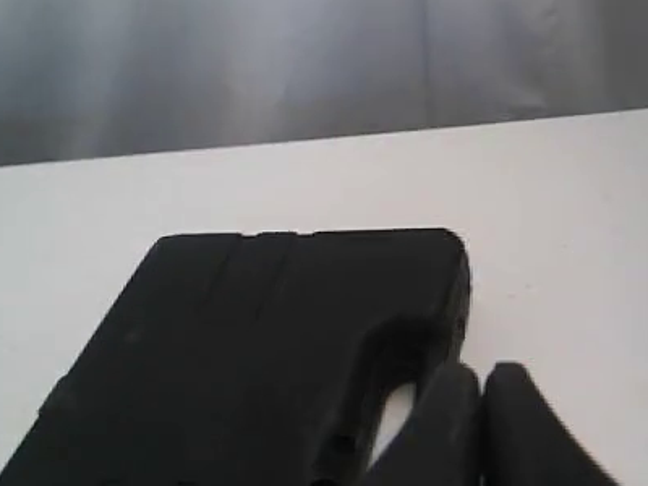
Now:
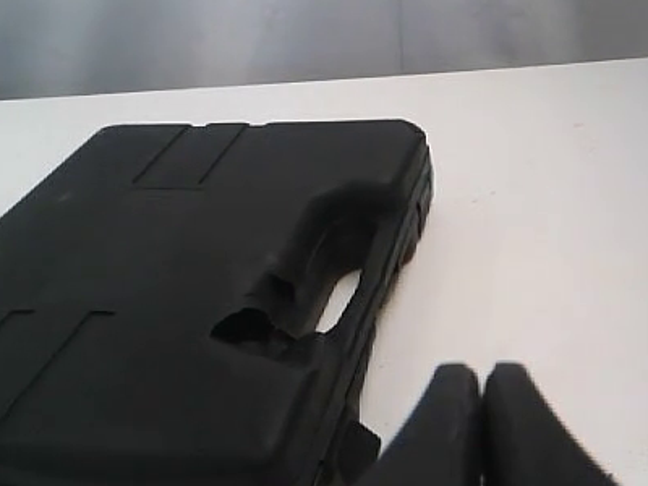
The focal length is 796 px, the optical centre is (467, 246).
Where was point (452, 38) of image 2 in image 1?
[479, 64]
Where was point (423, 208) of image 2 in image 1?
[464, 317]
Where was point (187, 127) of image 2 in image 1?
[238, 237]
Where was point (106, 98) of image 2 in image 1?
[147, 158]
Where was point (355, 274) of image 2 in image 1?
[405, 389]
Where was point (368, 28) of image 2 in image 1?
[395, 58]
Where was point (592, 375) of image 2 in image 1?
out of view
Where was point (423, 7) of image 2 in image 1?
[449, 35]
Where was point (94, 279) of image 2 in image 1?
[173, 441]
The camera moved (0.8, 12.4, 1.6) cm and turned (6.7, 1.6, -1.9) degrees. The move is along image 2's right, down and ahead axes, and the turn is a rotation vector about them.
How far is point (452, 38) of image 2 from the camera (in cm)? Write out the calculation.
In image 1: (479, 64)
Lens distortion: small
Corrected for the turn = (479, 64) rotated by (-6.7, -1.6, 1.9) degrees = (461, 160)
Disparity in y = 160 - 38 = 122 px
Pixels from centre = 160 - 246 = -86 px
Depth = (focal length * move down - pixels from centre * move ahead) / disparity = (796 * 12.4 - (-86) * 1.6) / 122 = (9870.4 - (-137.6)) / 122 = 10008 / 122 = 82.0 cm
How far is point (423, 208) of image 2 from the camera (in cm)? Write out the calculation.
In image 1: (464, 317)
Lens distortion: small
Corrected for the turn = (464, 317) rotated by (-6.7, -1.6, 1.9) degrees = (438, 412)
Disparity in y = 412 - 208 = 204 px
Pixels from centre = 412 - 246 = 166 px
Depth = (focal length * move down - pixels from centre * move ahead) / disparity = (796 * 12.4 - 166 * 1.6) / 204 = (9870.4 - 265.6) / 204 = 9604.8 / 204 = 47.1 cm
